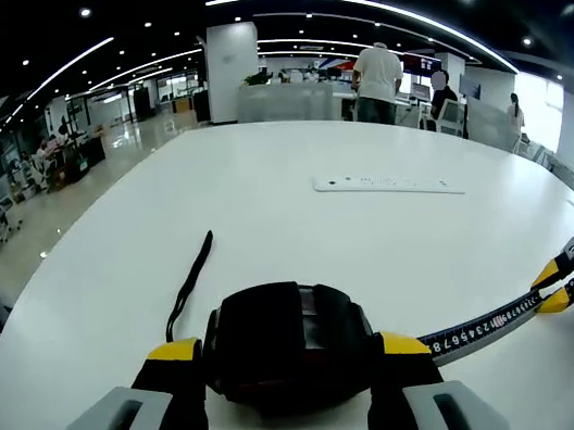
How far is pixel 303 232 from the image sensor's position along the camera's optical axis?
26.2cm

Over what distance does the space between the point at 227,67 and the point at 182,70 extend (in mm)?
1481

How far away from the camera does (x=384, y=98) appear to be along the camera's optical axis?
248.0cm

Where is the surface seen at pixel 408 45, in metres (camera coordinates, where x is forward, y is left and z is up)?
(4.578, -3.375, 4.977)

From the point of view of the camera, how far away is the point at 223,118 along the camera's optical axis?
4.939m

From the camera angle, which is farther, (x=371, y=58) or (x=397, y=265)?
(x=371, y=58)

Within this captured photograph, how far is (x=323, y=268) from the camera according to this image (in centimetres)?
21.5

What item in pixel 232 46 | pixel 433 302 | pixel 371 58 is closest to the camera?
pixel 433 302

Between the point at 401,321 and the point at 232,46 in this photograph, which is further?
the point at 232,46

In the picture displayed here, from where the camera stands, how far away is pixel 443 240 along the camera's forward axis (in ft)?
0.784

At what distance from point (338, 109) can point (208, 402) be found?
3.305 meters

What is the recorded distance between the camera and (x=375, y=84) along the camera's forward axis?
95.31 inches

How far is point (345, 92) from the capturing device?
342.4 cm

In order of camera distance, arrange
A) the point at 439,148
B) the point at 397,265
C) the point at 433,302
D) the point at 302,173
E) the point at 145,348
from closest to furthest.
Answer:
the point at 145,348, the point at 433,302, the point at 397,265, the point at 302,173, the point at 439,148

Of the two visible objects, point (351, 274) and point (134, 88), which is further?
point (134, 88)

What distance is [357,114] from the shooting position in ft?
9.195

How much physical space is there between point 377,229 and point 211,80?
5567 millimetres

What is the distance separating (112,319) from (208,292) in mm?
107

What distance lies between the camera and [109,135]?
13.375 ft

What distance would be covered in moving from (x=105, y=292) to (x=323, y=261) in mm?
241

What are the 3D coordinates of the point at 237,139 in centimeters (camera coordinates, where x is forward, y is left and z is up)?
(63.4, 14.5, 21.9)

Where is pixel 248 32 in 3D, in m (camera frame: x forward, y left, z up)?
(4.120, 0.967, 4.340)

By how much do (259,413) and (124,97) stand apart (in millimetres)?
6701
